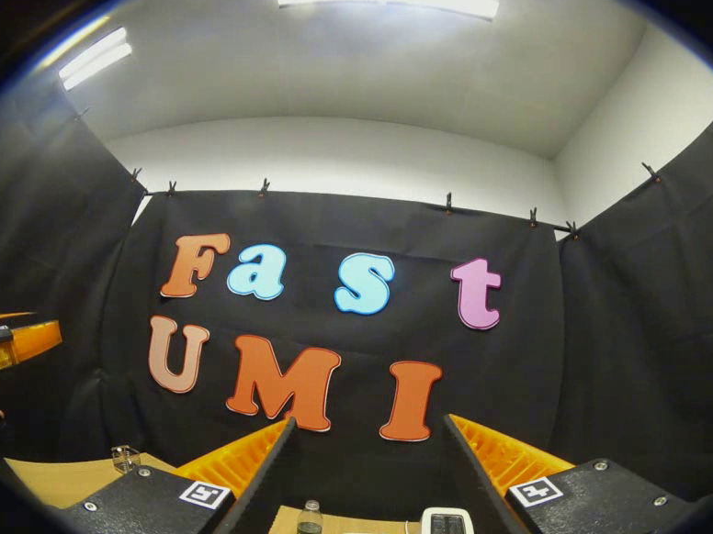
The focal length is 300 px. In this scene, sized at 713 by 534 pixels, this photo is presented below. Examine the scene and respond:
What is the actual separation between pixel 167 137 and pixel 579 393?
333.8 cm

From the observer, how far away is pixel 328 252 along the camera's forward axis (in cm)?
99.3

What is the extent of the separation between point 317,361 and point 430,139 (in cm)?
193.9

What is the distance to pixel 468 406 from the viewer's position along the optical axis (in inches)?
29.77

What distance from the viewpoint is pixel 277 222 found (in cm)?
106.7

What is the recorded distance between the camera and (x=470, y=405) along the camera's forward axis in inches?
29.87

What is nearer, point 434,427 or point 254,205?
point 434,427

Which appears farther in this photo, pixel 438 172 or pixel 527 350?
pixel 438 172

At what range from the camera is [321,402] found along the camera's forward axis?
2.557ft

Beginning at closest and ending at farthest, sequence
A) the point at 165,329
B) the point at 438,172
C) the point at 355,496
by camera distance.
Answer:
the point at 355,496 → the point at 165,329 → the point at 438,172

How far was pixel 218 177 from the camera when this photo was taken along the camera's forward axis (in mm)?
1871

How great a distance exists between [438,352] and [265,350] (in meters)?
0.52

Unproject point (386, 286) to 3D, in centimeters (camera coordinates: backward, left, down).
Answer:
(-92.9, -9.3, 6.7)

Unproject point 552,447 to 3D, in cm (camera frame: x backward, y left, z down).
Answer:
(-68.2, -67.5, 65.5)

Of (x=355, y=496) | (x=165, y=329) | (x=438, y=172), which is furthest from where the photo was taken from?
(x=438, y=172)

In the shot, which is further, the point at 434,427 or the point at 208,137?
the point at 208,137

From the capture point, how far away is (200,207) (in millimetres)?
1132

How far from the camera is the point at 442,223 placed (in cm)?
104.0

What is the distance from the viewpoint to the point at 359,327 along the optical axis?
0.87m

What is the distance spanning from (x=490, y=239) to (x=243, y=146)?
187.3cm

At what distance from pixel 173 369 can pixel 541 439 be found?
4.117 feet

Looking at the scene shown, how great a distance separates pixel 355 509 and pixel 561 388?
81.4cm

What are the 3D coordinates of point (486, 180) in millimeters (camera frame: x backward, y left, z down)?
(-1860, -866, -700)
